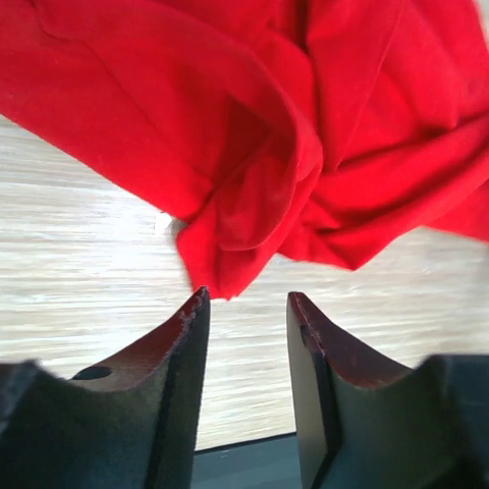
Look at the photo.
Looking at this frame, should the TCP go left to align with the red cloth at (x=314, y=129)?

Nope

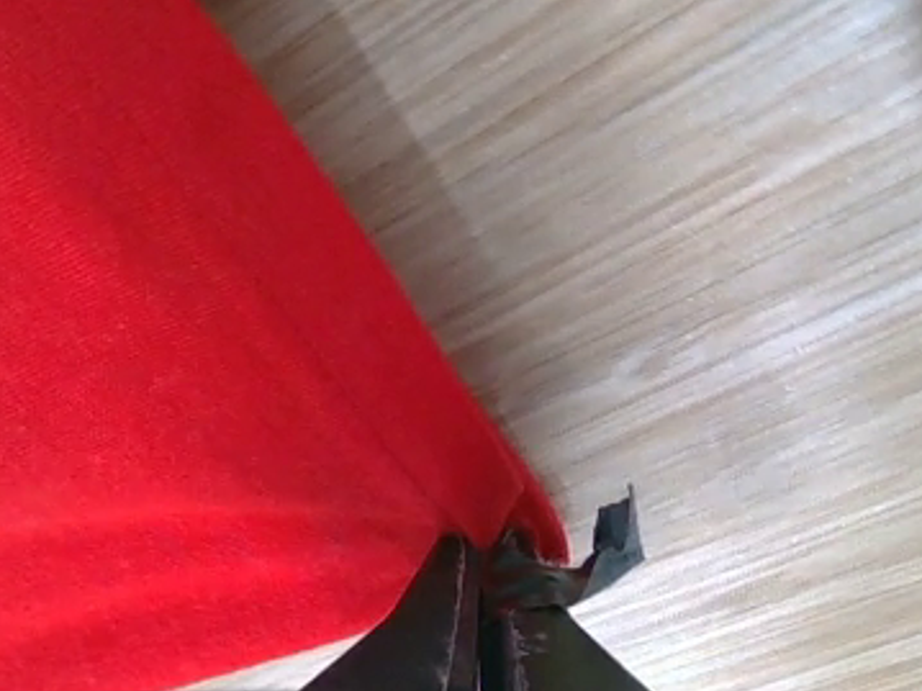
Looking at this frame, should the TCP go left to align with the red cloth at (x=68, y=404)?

Yep

